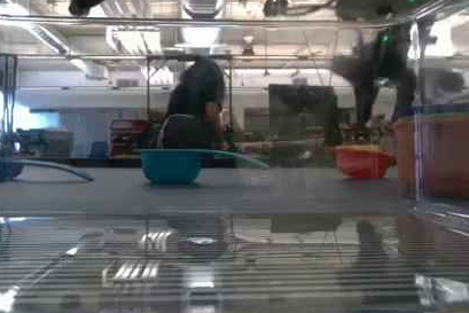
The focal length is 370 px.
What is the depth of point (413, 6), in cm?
50.2
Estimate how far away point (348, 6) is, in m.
0.561
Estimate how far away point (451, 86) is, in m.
0.537
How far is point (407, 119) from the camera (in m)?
0.566
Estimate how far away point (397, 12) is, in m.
0.519
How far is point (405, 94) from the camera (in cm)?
57.9
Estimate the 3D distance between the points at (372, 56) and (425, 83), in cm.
8.6
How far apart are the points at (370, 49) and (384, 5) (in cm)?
6.8
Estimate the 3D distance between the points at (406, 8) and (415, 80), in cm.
11.4
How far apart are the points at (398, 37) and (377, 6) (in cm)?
5.4
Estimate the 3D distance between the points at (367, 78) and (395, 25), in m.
0.085
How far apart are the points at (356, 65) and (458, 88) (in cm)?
16.4
